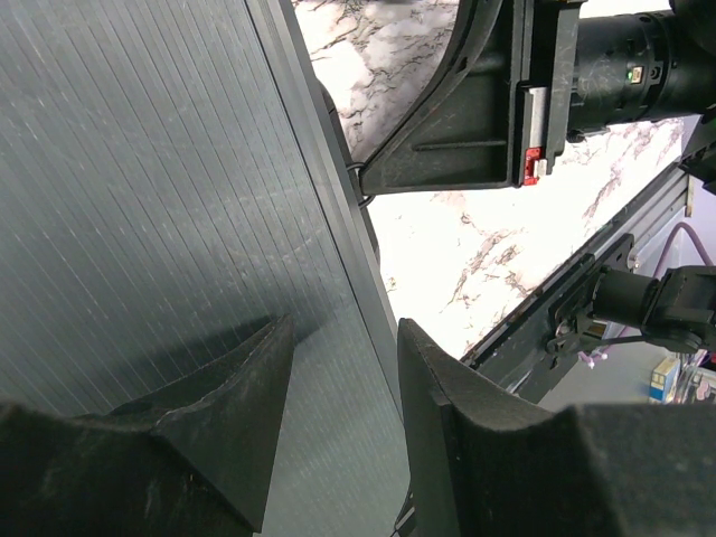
The range offset of pixel (x=473, y=93) beyond pixel (x=93, y=250) is 4.4 inches.
From where the picture was taken, pixel (x=215, y=160) is about 4.9 inches away.
The depth of pixel (x=97, y=217) is 4.3 inches.
Pixel (x=611, y=178) is at a depth of 20.1 inches.
Seen from the camera, pixel (x=242, y=506) lies at a depth of 3.3 inches.
